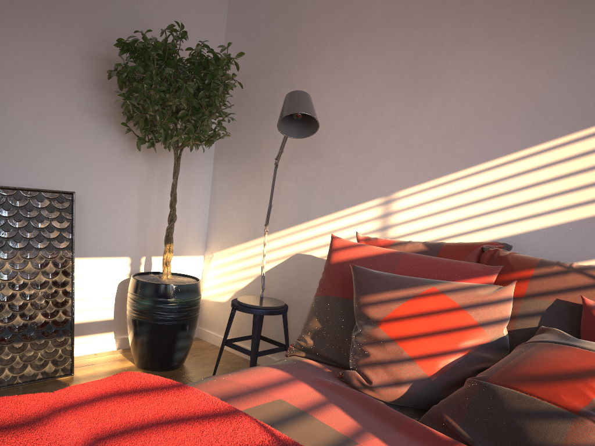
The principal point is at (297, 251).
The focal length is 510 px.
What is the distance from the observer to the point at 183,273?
12.1 ft

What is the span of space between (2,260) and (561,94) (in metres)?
2.73

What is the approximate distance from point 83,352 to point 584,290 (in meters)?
2.77

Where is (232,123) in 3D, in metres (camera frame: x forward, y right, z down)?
(3.58, -0.45, -0.89)

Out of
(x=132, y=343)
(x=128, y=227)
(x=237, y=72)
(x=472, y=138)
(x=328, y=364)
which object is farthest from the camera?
(x=237, y=72)

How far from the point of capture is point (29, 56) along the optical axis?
2.73 meters

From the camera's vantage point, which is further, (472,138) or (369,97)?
(369,97)

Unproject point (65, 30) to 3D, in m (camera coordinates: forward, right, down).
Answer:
(2.84, -1.28, -1.22)

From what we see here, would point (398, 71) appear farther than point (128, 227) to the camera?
No

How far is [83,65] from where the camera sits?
9.64 feet

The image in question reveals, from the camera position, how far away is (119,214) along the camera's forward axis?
324cm

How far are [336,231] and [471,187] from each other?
825 millimetres

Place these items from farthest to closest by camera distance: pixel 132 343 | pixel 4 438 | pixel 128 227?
pixel 128 227, pixel 132 343, pixel 4 438

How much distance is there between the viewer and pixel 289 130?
2439mm

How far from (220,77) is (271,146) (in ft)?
1.97

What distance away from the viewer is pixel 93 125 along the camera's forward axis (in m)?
3.04

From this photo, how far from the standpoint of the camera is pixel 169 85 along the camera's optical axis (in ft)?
9.81

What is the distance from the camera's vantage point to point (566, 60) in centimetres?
216

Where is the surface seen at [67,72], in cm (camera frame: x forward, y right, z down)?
(288, -129, -100)

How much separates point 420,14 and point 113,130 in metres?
1.88

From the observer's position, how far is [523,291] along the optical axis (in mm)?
1916

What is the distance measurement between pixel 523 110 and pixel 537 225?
516 millimetres

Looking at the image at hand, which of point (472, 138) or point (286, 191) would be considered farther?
point (286, 191)
